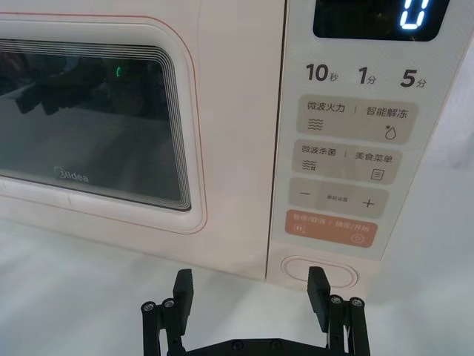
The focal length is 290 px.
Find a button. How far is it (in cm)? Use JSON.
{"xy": [348, 199], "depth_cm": 17.9}
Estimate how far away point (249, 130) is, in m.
0.172
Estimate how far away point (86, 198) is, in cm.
25.8
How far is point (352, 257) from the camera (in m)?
0.204
